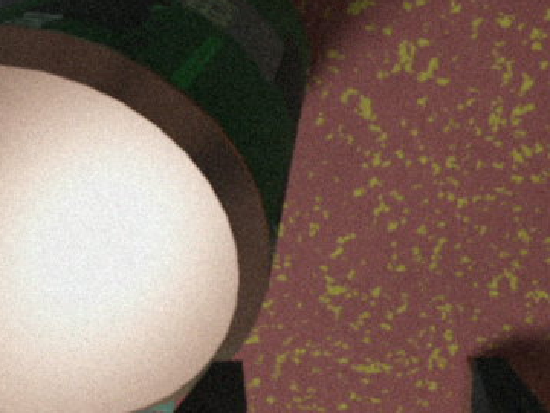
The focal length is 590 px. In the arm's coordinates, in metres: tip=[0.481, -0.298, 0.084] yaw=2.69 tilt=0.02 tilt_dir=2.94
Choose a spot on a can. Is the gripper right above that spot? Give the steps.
Can: at (124, 182)
Where the gripper would land: (348, 86)
Offset right in the image ~ -0.031 m
Offset up in the image ~ 0.025 m, after correcting for the viewing angle (in raw pixels, the point is below the landing spot)
Image right, in the arm's axes = (cos(yaw), sin(yaw)) = (cos(2.69), sin(2.69)) = (-0.900, 0.436)
Image up, in the arm's axes = (-sin(yaw), cos(yaw)) = (-0.436, -0.900)
Move = offset right * image right + offset up * image up = -0.031 * (-0.900, 0.436) + 0.025 * (-0.436, -0.900) = (0.017, -0.036) m
Target = tip + move = (0.481, -0.298) + (0.017, -0.036) = (0.498, -0.334) m
Distance to move = sqrt(0.017**2 + (-0.036)**2) = 0.040 m
Lined up (within 0.02 m)? 0.040 >= 0.02, so no
